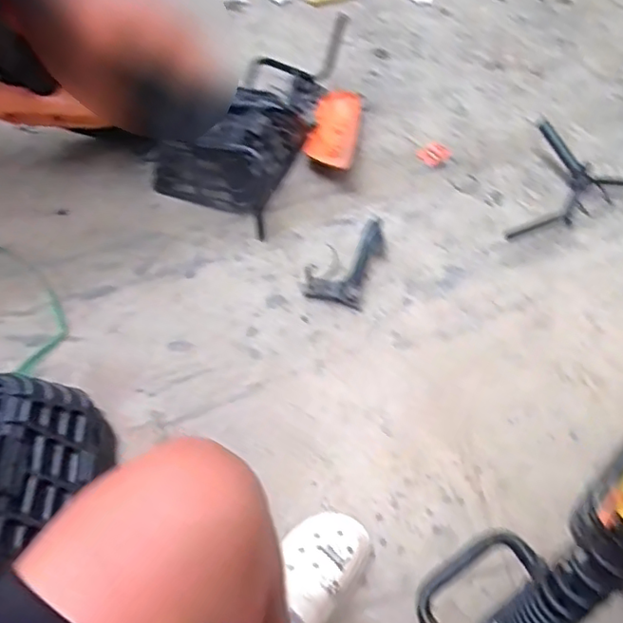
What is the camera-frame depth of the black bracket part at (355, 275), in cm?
115.9
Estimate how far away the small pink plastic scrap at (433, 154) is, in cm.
142.7
